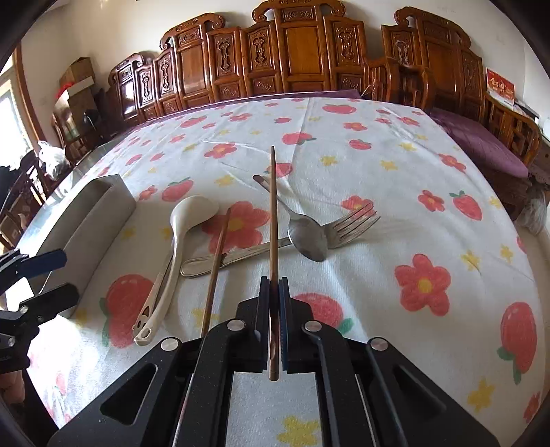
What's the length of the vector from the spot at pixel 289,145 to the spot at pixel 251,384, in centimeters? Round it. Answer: 30 cm
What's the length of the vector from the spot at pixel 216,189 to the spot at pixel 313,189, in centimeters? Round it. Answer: 12 cm
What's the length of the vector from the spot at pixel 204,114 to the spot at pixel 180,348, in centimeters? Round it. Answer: 63 cm
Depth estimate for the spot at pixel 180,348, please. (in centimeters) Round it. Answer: 6 cm
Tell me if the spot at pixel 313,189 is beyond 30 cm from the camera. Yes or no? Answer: No
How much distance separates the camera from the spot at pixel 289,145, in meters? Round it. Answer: 0.30 m
